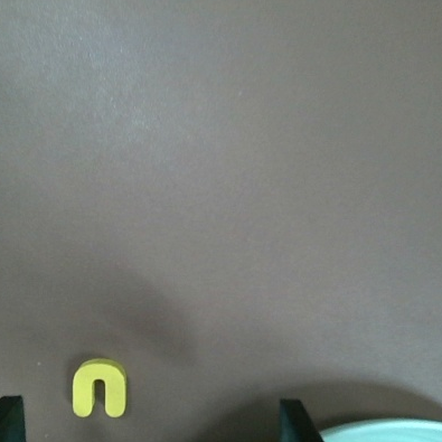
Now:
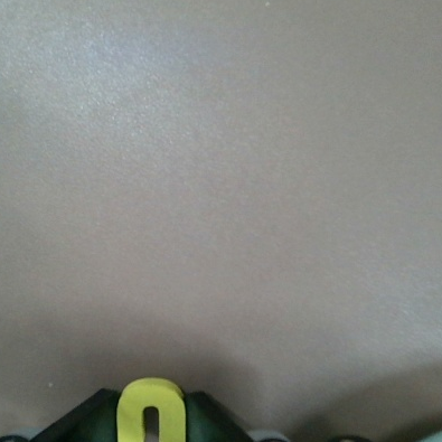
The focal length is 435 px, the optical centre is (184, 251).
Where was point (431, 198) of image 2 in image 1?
[345, 254]
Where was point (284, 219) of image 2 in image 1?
[232, 258]
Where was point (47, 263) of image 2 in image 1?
[47, 270]
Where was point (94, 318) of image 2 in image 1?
[78, 316]
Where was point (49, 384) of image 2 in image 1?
[38, 363]
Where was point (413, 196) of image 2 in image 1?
[332, 251]
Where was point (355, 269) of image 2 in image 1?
[281, 301]
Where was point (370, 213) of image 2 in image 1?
[298, 260]
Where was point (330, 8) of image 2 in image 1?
[286, 101]
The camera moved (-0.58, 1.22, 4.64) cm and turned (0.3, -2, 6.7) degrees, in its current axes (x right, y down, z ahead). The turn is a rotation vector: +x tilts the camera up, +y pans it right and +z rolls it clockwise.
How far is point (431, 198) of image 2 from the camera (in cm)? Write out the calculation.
Match in image 1: (345, 254)
Lens distortion: small
Corrected for the turn = (345, 254) rotated by (-0.3, 2, -6.7) degrees = (362, 236)
Disparity in x = 362 - 431 = -69 px
Pixels from centre = 362 - 184 = 178 px
Depth = (focal length × move right - pixels from centre × move ahead) / disparity = (435 × (-0.58) - 178 × 4.64) / (-69) = (-252.3 - 825.92) / (-69) = -1078.22 / (-69) = 15.6 cm
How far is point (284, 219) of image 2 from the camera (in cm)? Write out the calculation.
Match in image 1: (232, 258)
Lens distortion: small
Corrected for the turn = (232, 258) rotated by (-0.3, 2, -6.7) degrees = (248, 254)
Disparity in x = 248 - 284 = -36 px
Pixels from centre = 248 - 184 = 64 px
Depth = (focal length × move right - pixels from centre × move ahead) / disparity = (435 × (-0.58) - 64 × 4.64) / (-36) = (-252.3 - 296.96) / (-36) = -549.26 / (-36) = 15.3 cm
